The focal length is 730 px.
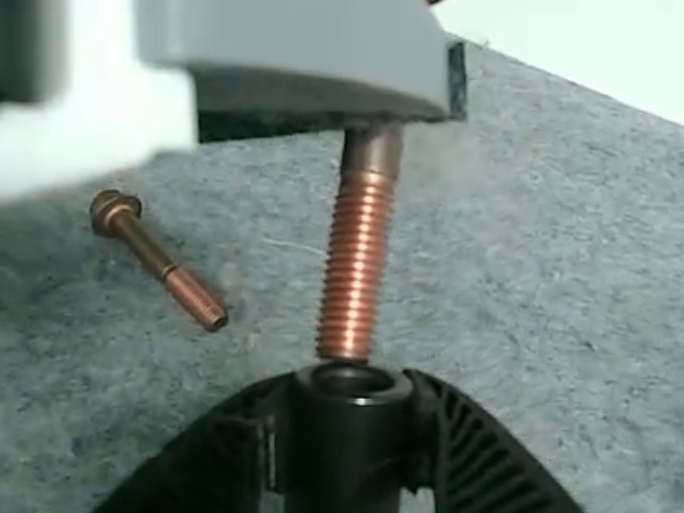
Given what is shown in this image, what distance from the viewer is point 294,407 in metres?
0.114

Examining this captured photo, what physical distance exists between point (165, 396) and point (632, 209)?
24.1cm

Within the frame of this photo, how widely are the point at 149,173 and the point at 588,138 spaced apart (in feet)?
0.774

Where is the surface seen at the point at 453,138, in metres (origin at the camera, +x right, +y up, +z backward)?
(0.059, 0.063, -0.387)

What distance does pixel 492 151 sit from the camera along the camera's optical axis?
382mm

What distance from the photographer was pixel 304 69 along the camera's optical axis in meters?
0.079

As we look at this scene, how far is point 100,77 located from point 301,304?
0.220 m

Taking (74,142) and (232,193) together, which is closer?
(74,142)

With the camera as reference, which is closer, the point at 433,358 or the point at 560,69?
the point at 433,358

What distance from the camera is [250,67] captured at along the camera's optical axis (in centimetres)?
7.4

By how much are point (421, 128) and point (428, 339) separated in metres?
0.151

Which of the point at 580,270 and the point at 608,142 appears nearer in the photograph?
the point at 580,270

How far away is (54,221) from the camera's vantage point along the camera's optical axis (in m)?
0.304

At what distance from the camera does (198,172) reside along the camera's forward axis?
13.34 inches

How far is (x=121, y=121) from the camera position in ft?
0.223

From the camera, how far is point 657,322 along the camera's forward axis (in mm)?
299

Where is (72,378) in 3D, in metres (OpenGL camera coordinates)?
(-0.088, -0.040, -0.249)
